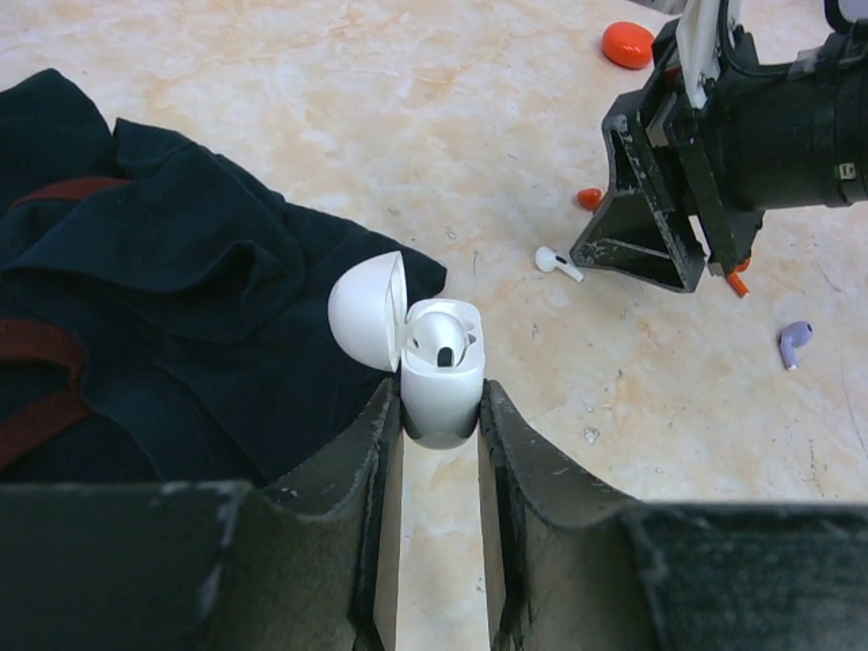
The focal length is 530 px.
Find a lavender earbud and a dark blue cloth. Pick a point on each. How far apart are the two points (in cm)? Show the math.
Lavender earbud: at (788, 339), depth ≈ 32.6 cm
Dark blue cloth: at (178, 312), depth ≈ 22.0 cm
Offset in the image plane ≈ 32.6 cm
Depth offset = 32.6 − 22.0 = 10.6 cm
Total distance = √(offset in the image plane² + depth offset²) = √(32.6² + 10.6²) = 34.3 cm
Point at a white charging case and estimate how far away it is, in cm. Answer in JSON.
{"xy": [442, 387], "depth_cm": 12.0}
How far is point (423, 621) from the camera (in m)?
0.22
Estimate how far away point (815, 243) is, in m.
0.39
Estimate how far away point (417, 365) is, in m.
0.12
